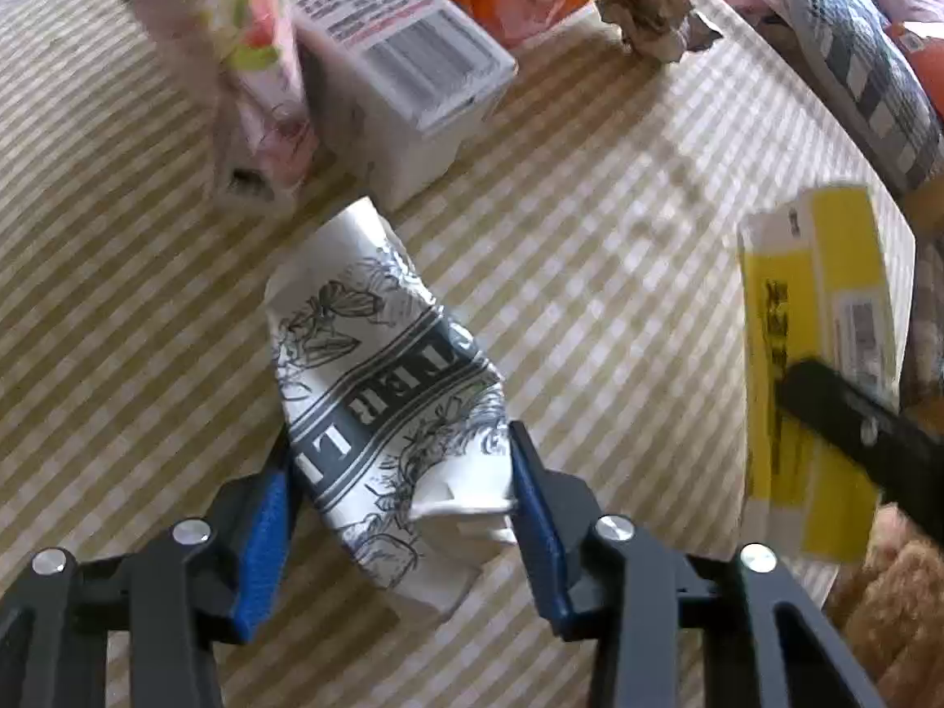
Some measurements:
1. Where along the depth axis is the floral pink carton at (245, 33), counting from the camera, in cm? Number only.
8.6
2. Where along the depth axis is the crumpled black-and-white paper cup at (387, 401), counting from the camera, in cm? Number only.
10.6
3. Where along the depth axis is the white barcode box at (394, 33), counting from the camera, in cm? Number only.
11.2
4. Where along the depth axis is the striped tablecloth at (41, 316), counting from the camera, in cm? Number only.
12.8
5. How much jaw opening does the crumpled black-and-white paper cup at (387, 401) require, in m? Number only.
0.048
